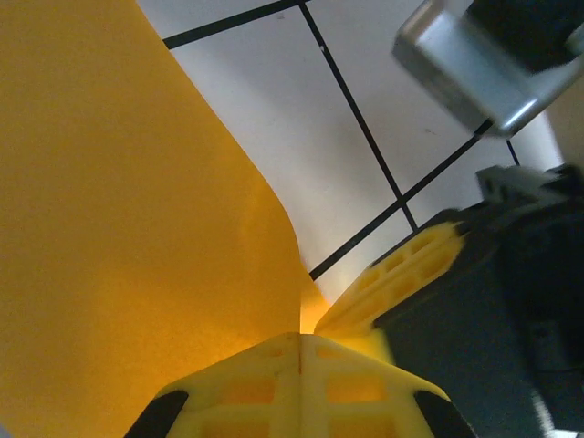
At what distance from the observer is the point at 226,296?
0.417ft

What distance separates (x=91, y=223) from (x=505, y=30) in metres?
0.122

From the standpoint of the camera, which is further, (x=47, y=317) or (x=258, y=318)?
(x=258, y=318)

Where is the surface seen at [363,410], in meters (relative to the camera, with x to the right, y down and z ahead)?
(0.012, 0.031, 0.059)

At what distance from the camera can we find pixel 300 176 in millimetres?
146

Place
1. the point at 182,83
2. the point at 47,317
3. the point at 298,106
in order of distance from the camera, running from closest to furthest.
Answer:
the point at 47,317 < the point at 182,83 < the point at 298,106

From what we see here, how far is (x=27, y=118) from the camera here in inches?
4.05

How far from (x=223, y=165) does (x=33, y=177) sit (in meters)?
0.057

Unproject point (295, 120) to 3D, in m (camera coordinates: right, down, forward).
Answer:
(0.002, -0.041, 0.147)

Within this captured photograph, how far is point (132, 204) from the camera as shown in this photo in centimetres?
11.5

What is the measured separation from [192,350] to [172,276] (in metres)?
0.026

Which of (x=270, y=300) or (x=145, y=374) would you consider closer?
(x=145, y=374)

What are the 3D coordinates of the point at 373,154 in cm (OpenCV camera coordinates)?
(3.8, -3.1, 16.6)

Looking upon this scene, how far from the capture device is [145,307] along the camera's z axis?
11.4 cm

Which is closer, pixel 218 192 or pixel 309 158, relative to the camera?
pixel 218 192

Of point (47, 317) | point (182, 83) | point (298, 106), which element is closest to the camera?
point (47, 317)

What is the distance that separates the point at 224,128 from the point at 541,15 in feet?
0.316

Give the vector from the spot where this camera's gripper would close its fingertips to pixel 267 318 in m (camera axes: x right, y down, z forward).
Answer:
(-0.010, 0.002, 0.040)

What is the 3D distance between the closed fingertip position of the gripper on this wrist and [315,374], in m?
0.024

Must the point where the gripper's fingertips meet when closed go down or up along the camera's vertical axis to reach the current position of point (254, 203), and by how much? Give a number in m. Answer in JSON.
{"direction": "up", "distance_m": 0.041}

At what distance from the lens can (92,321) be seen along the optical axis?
0.349 ft

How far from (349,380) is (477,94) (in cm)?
8.6

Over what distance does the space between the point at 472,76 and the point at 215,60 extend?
8.7 cm

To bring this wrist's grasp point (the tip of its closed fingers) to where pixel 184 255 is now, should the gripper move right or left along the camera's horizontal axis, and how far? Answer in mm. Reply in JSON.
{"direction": "left", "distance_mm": 37}

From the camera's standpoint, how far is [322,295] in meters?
0.147

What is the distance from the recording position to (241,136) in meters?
0.135

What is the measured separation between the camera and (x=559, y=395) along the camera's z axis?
94mm
